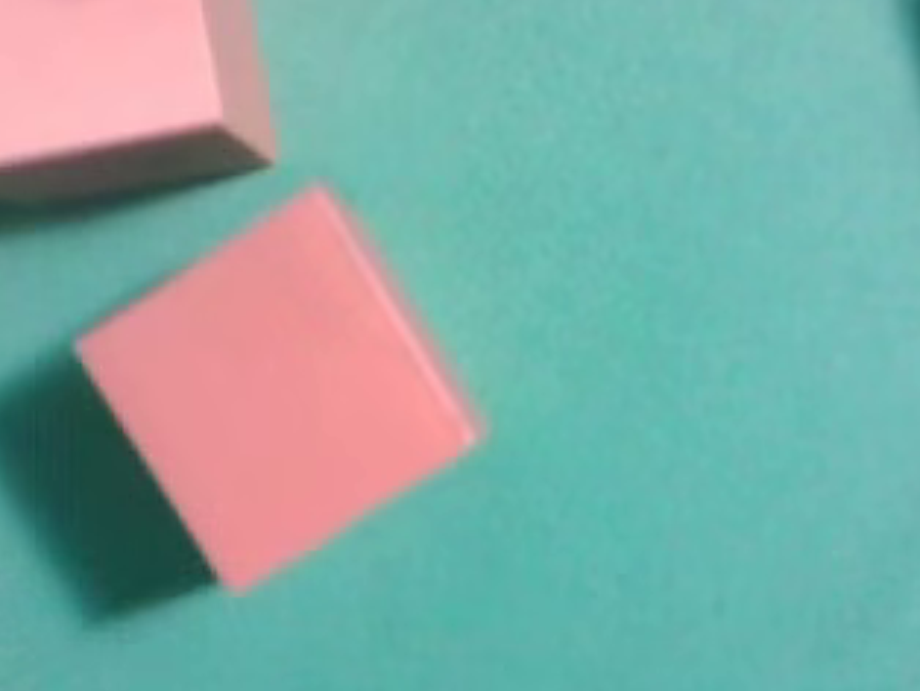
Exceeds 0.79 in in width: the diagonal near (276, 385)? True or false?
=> true
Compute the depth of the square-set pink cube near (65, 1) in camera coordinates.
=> 5.6 in
